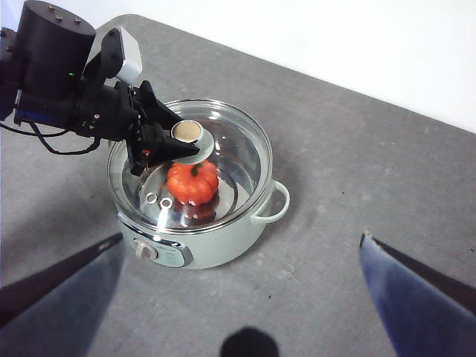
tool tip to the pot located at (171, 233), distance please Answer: approximately 0.309 m
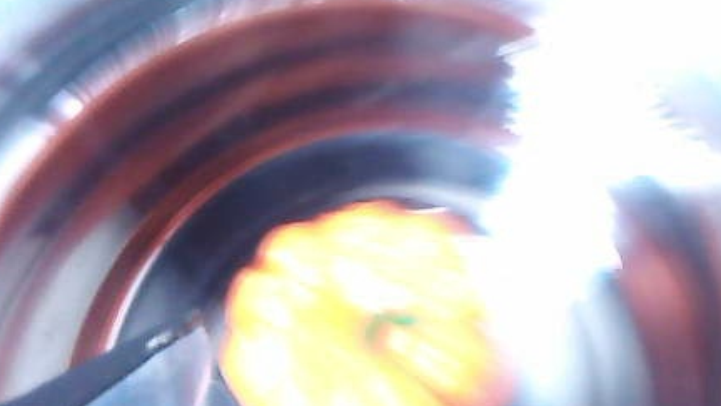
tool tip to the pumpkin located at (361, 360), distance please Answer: approximately 0.085 m
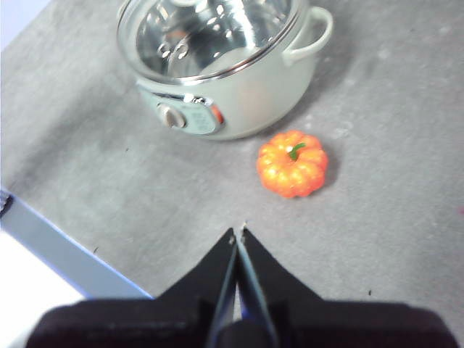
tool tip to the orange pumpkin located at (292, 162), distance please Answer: approximately 0.250 m
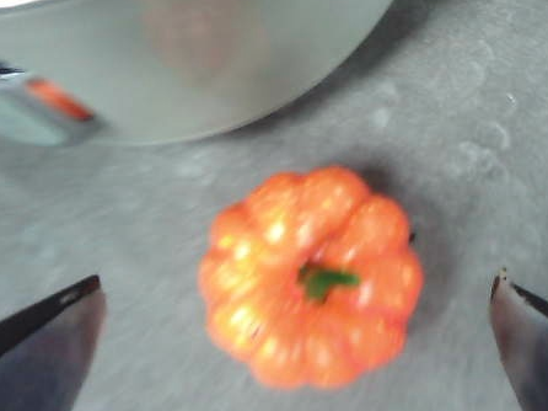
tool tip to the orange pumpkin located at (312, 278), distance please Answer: approximately 0.058 m
